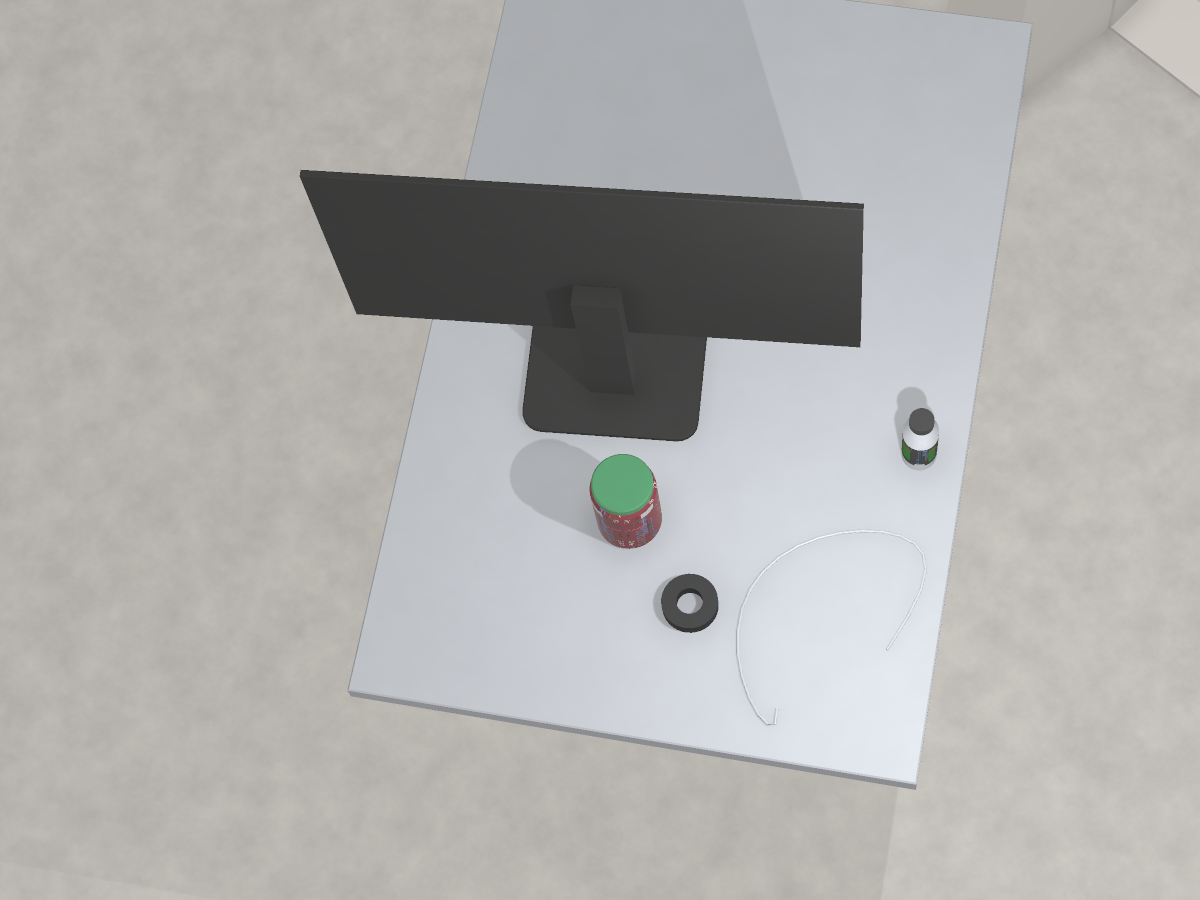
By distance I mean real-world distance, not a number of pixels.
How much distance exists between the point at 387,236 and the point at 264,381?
130.7cm

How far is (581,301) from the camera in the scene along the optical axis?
3.127 meters

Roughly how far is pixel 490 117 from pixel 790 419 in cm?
57.6

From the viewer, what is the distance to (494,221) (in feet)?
9.830

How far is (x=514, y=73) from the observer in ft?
11.666

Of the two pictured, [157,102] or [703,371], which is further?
[157,102]

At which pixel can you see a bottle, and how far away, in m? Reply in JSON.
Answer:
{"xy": [920, 440], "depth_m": 3.234}

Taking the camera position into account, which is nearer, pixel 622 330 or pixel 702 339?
pixel 622 330

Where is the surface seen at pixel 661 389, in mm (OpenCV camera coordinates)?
(76, -75, 3372)

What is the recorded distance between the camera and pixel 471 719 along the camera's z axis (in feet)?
13.474

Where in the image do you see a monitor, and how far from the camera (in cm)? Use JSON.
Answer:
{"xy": [598, 281], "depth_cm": 312.1}

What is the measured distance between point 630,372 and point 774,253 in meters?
0.369

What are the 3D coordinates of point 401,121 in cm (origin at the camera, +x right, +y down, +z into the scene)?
(-32.7, -54.1, 447.5)

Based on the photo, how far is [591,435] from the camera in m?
3.366

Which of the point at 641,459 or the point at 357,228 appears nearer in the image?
the point at 357,228

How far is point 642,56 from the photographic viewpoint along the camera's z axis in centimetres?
354.9

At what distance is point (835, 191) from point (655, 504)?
20.15 inches

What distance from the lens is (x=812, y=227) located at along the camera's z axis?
115.13 inches

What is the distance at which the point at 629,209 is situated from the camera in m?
2.930
